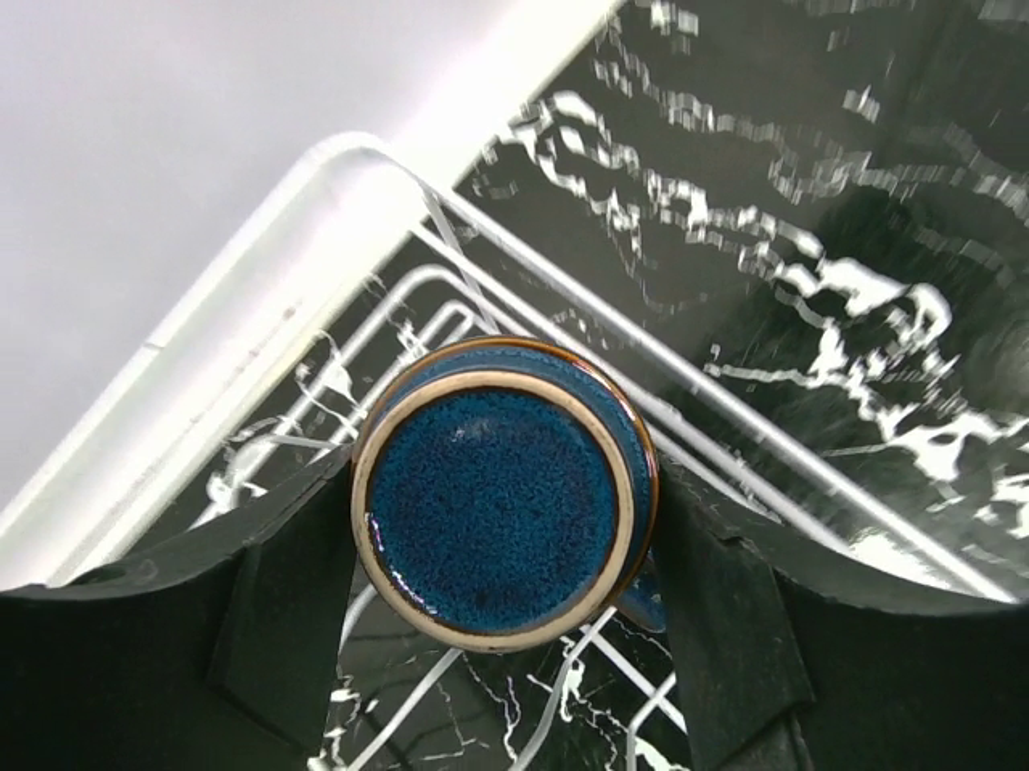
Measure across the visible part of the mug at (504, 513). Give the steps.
Real size ≈ 5.6 cm
Endpoints: (504, 338), (504, 651)
Apparent size = 651 - 338 = 313 px
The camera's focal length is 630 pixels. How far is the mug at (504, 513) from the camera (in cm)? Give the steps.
Distance from the camera = focal length × real size / apparent size = 630 × 5.6 / 313 = 11.3 cm
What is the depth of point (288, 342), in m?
0.32
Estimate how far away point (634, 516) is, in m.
0.11
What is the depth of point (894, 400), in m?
0.24
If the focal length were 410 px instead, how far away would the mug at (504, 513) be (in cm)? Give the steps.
Distance from the camera = focal length × real size / apparent size = 410 × 5.6 / 313 = 7.3 cm
